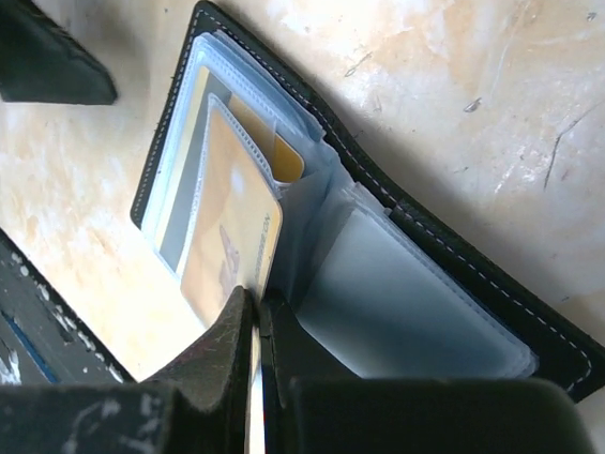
1. Which is closer: the surface at <17, 371>, the surface at <390, 94>?
It's the surface at <390, 94>.
2. Which of these two is further from the camera: the surface at <38, 41>, the surface at <90, 39>?
The surface at <90, 39>, I'd say.
3. How far is the surface at <17, 371> to the surface at <451, 210>?
About 14.8 inches, straight-line.
4. Report the depth value at the surface at <229, 391>.
It's about 2.8 inches away.
5. does the camera sit more than 30 inches from the surface at <10, 381>
No.
6. Give me the depth of the surface at <451, 210>.
About 4.8 inches from the camera.
